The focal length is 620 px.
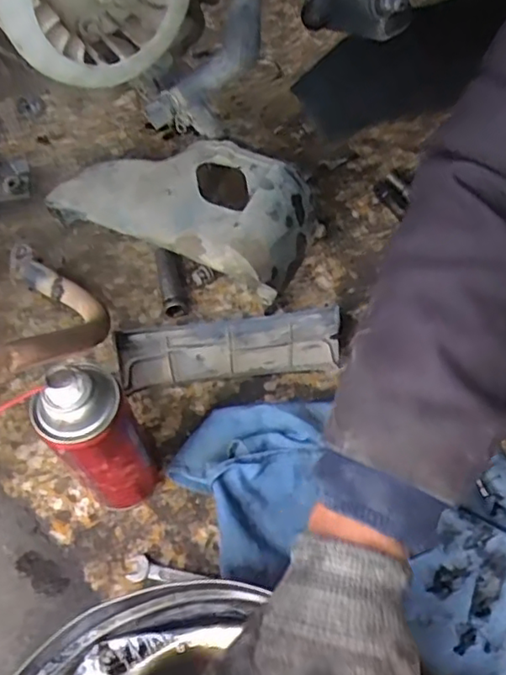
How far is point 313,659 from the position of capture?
22.5cm

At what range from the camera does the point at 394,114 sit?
75.2cm

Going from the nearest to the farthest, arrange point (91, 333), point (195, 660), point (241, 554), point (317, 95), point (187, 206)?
point (195, 660), point (241, 554), point (91, 333), point (187, 206), point (317, 95)

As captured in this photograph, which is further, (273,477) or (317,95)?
(317,95)

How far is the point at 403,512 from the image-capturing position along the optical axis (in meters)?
0.26

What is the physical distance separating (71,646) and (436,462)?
294mm

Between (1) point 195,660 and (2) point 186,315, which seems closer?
(1) point 195,660

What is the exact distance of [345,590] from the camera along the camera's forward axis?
0.790ft

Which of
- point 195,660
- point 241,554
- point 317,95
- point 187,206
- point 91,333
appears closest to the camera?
point 195,660

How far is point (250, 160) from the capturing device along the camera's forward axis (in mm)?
603

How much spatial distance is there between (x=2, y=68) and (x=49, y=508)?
1.103 feet

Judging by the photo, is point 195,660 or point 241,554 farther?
point 241,554

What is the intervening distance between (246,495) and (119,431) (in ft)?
0.46

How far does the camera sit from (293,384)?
1.859 feet

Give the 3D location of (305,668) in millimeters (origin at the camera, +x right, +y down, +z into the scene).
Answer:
(19, 120, 223)

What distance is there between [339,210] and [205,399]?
0.883 feet

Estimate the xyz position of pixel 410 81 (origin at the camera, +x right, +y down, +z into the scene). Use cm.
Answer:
(18.9, -30.6, 73.5)

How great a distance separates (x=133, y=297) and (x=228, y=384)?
5.58 inches

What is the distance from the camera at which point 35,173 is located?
2.414ft

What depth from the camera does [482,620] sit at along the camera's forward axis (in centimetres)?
44.1

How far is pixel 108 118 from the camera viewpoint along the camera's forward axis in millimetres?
777

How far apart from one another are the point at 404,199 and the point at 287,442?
322 millimetres

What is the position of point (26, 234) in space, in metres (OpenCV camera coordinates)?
(-0.252, -0.114, 0.694)
